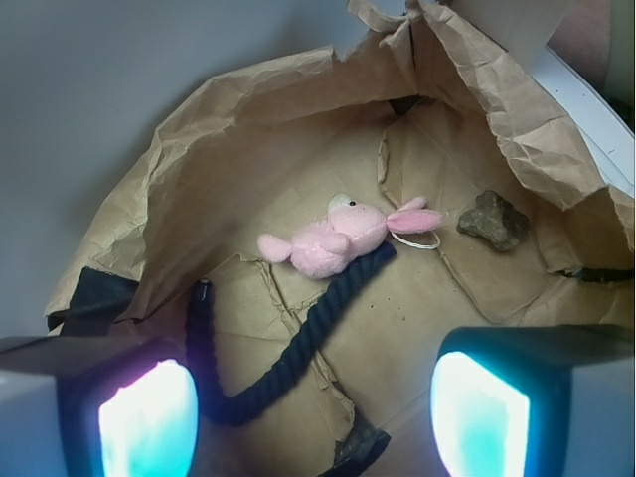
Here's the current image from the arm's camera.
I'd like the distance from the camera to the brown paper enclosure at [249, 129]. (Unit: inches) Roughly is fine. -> about 8 inches
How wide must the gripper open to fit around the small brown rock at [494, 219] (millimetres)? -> about 34 millimetres
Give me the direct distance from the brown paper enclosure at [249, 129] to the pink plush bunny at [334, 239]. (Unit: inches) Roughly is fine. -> about 3 inches
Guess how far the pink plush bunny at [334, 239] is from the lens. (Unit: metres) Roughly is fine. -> about 0.19 metres
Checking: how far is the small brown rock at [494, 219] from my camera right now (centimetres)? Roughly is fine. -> about 19 centimetres
